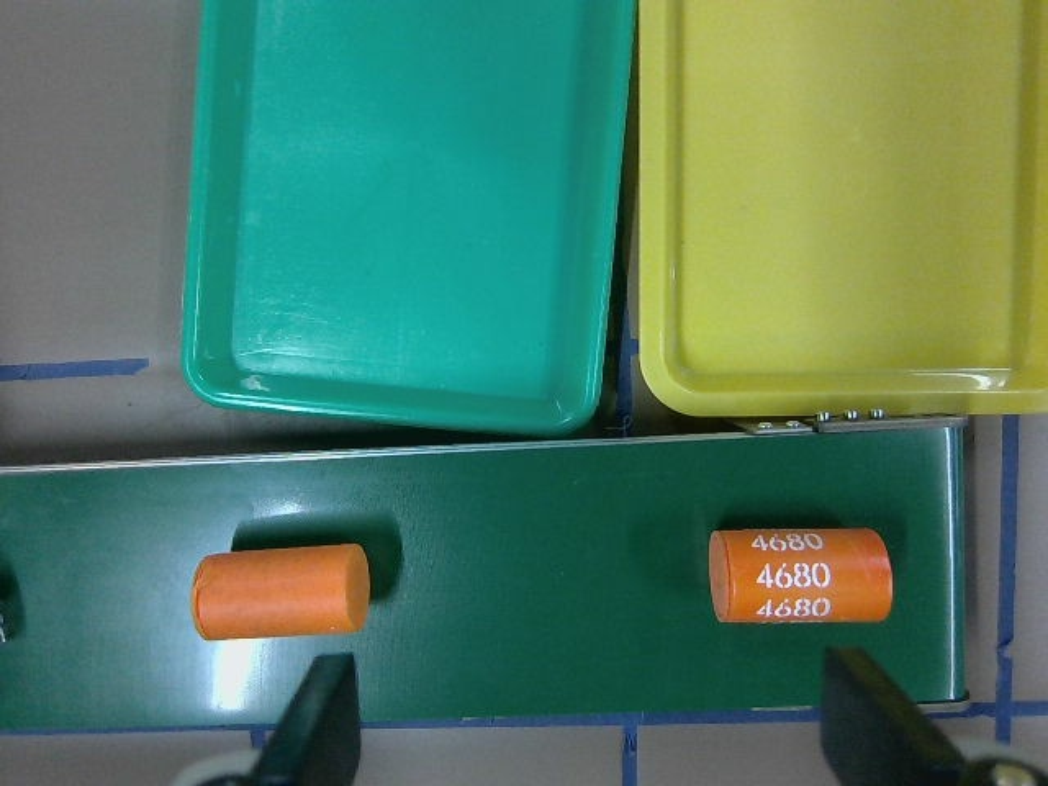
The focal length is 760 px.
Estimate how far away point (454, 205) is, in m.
0.467
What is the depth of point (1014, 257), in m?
0.456
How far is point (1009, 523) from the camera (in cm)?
47.0
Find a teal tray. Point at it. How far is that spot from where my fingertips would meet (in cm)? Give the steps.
Where the fingertips would meet: at (583, 667), depth ≈ 16.0 cm
Teal tray: at (405, 195), depth ≈ 46.8 cm
Forward = object depth - fingertip depth = 46.8 - 16.0 = 30.8 cm
Right of the fingertips ≈ -8.7 cm
Down from the fingertips ≈ -17.9 cm
Straight-line distance = √(forward² + right² + down²) = √(30.8² + (-8.7)² + (-17.9)²) = 36.7 cm
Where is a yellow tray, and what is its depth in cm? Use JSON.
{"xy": [845, 154], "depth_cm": 45.6}
